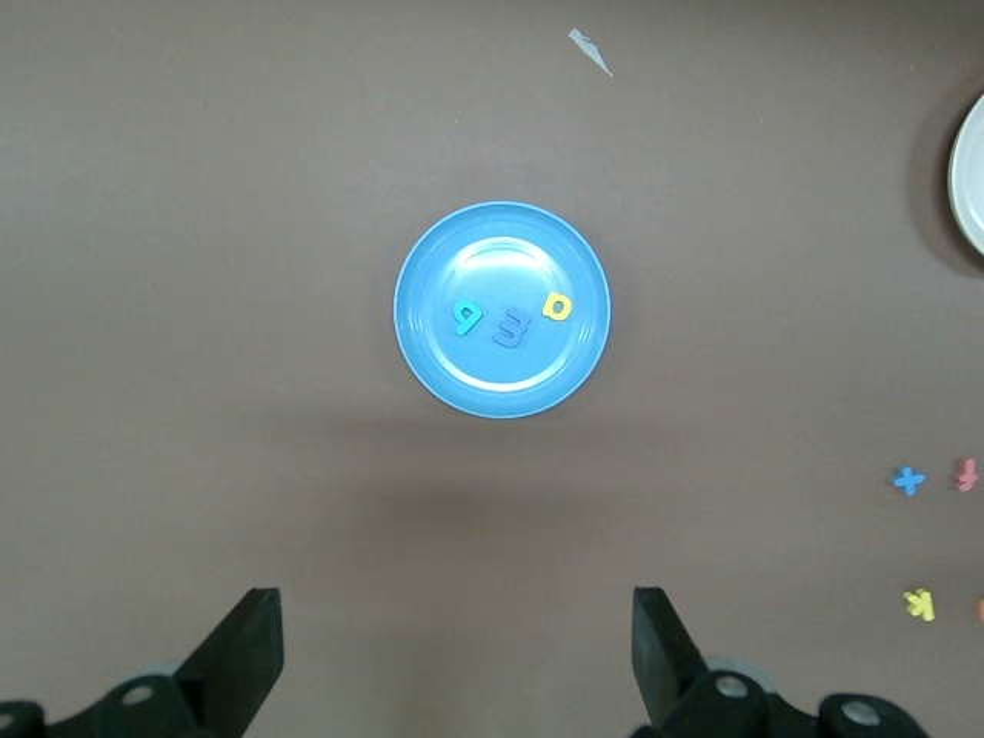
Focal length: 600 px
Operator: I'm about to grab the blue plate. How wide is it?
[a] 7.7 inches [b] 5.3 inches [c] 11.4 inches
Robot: [a] 7.7 inches
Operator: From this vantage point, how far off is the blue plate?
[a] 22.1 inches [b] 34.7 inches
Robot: [a] 22.1 inches
